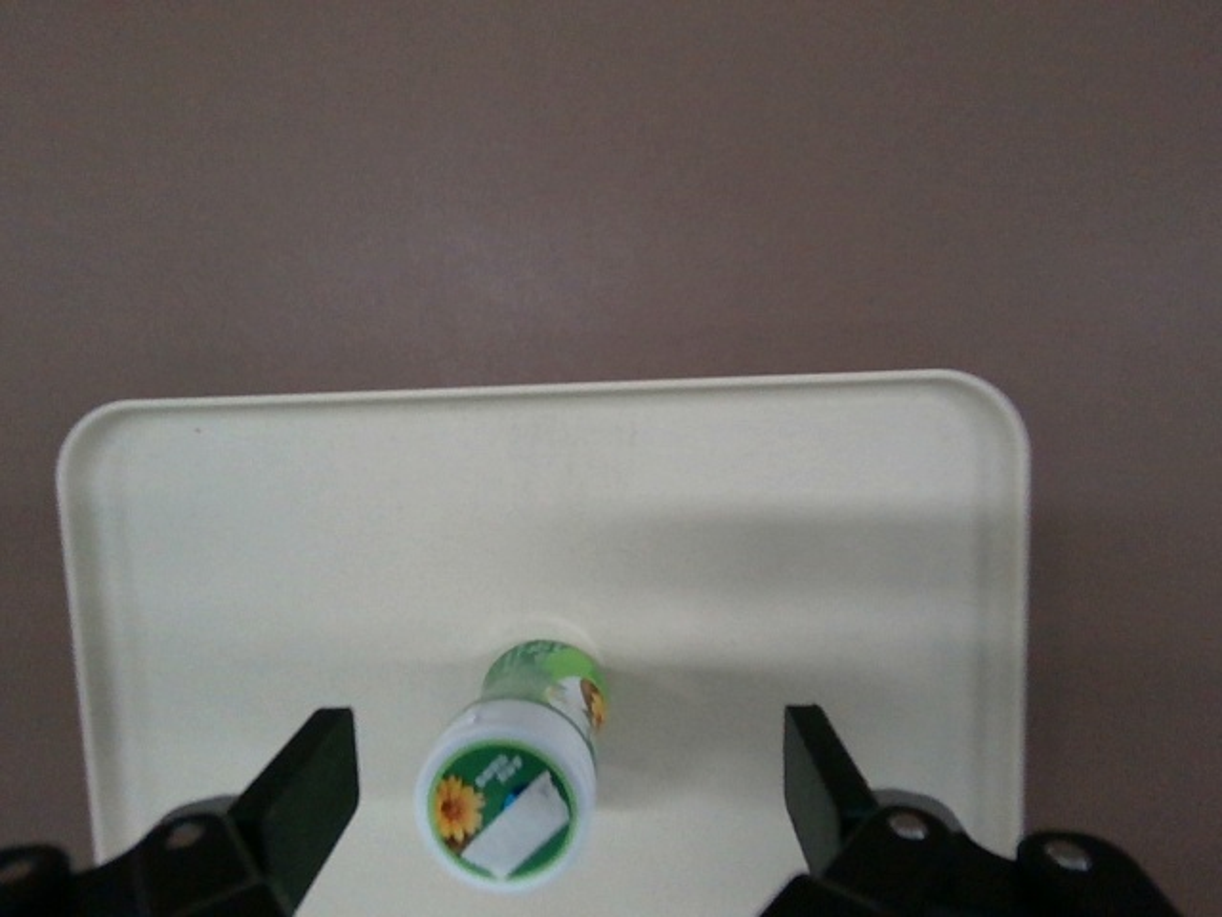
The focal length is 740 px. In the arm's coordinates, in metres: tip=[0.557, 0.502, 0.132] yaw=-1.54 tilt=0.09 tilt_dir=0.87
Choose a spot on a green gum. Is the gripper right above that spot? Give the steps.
Green gum: at (514, 789)
Spot straight below the gripper: (621, 566)
Error right in the picture: about -0.028 m
Error up in the picture: about -0.051 m
Picture right, in the arm's axes = (cos(yaw), sin(yaw)) = (cos(-1.54), sin(-1.54)) = (0.031, -1.000)
Picture up, in the arm's axes = (-sin(yaw), cos(yaw)) = (1.000, 0.031)
Move = error right * picture right + error up * picture up = -0.028 * (0.031, -1.000) + (-0.051) * (1.000, 0.031) = (-0.052, 0.026) m
Goal = tip + move = (0.557, 0.502) + (-0.052, 0.026) = (0.505, 0.528) m
Length of the move = sqrt((-0.052)^2 + 0.026^2) = 0.058 m
Lined up (within 0.02 m)? 0.058 >= 0.02, so no
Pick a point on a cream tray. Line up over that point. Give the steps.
Cream tray: at (289, 535)
Spot straight below the gripper: (621, 566)
Error right in the picture: about -0.138 m
Error up in the picture: about 0.013 m
Picture right, in the arm's axes = (cos(yaw), sin(yaw)) = (cos(-1.54), sin(-1.54)) = (0.031, -1.000)
Picture up, in the arm's axes = (-sin(yaw), cos(yaw)) = (1.000, 0.031)
Move = error right * picture right + error up * picture up = -0.138 * (0.031, -1.000) + 0.013 * (1.000, 0.031) = (0.009, 0.138) m
Goal = tip + move = (0.557, 0.502) + (0.009, 0.138) = (0.566, 0.640) m
Length of the move = sqrt(0.009^2 + 0.138^2) = 0.138 m
Lined up to begin with (within 0.02 m)? 0.138 >= 0.02, so no
